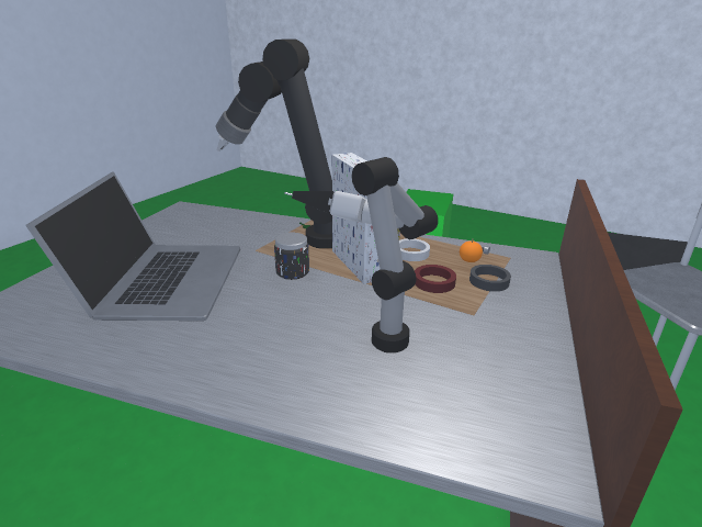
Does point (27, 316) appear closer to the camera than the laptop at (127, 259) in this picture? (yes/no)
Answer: yes
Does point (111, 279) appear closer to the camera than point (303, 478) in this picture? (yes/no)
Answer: yes
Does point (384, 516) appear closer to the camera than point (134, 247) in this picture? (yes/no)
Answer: no
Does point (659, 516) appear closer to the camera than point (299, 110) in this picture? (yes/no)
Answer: no
